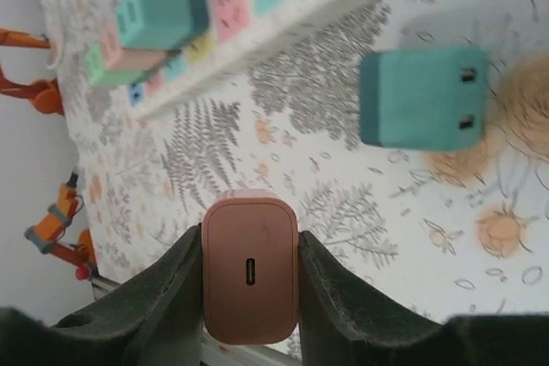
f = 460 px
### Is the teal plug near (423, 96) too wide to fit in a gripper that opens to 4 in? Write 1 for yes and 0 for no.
0

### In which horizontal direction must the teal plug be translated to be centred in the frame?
left

